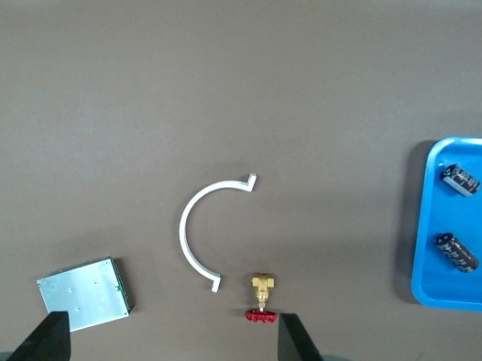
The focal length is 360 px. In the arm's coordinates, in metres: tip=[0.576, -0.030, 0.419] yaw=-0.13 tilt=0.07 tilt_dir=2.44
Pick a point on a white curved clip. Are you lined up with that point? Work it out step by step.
White curved clip: pixel (213, 276)
Where the gripper would land: (205, 222)
Gap right in the image ≈ 0.012 m
Gap up in the image ≈ -0.084 m
Image right, in the arm's axes = (cos(yaw), sin(yaw)) = (cos(-0.13), sin(-0.13)) = (0.992, -0.130)
Image up, in the arm's axes = (-sin(yaw), cos(yaw)) = (0.130, 0.992)
Move = gap right × image right + gap up × image up = 0.012 × (0.992, -0.130) + (-0.084) × (0.130, 0.992) = (0.001, -0.085) m
New position = tip + move = (0.576, -0.030) + (0.001, -0.085) = (0.577, -0.115) m
Length of the move = √(0.001² + (-0.085)²) = 0.085 m
Lined up (within 0.02 m)? 0.085 ≥ 0.02, so no
